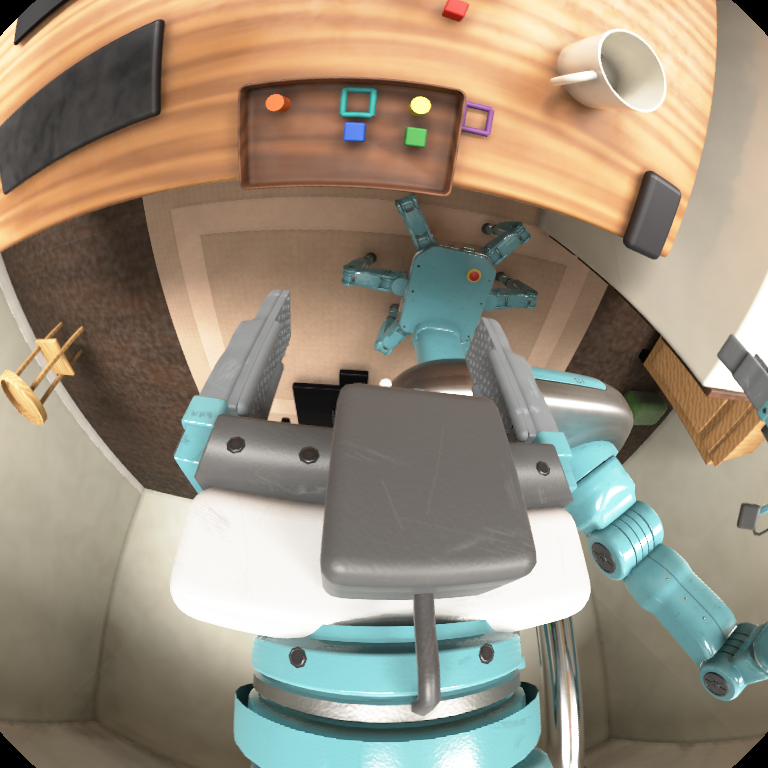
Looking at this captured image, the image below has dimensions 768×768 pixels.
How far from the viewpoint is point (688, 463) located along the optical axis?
1.613m

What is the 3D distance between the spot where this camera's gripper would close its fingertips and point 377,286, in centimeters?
89.2

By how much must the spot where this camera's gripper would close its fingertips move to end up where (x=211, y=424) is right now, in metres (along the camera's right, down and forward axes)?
(-0.049, 0.041, -0.077)

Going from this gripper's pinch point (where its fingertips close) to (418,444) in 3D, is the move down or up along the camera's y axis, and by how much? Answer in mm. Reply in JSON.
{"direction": "down", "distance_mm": 39}

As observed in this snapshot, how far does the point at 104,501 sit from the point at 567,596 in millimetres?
3695

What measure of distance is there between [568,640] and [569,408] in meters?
0.321

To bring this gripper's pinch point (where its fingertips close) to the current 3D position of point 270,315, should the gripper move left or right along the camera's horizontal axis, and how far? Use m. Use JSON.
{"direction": "left", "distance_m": 0.048}

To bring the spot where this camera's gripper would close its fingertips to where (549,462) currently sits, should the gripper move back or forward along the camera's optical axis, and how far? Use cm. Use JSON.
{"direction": "back", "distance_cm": 7.8}

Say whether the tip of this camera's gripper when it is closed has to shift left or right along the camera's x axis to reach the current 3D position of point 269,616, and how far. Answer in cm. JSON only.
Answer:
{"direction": "left", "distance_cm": 2.0}

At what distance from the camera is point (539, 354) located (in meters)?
1.466

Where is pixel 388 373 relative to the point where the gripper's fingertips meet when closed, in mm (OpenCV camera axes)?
(22, -22, 1397)

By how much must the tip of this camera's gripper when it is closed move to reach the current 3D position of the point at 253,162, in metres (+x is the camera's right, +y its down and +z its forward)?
(-0.166, -0.253, 0.149)

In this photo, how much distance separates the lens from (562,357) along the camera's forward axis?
4.863 ft

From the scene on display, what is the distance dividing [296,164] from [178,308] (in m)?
1.296

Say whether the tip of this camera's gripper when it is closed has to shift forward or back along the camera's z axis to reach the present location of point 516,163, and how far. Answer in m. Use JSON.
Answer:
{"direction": "forward", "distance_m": 0.153}

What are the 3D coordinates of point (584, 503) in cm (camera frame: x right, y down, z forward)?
(32.5, 19.3, 40.8)

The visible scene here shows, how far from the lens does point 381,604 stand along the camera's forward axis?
47 millimetres

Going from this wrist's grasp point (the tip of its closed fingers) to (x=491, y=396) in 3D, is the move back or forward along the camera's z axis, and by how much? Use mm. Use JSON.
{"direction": "back", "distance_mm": 25}

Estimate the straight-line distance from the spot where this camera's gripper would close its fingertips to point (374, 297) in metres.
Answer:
1.150

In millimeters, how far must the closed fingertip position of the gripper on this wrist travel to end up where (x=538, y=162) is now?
362
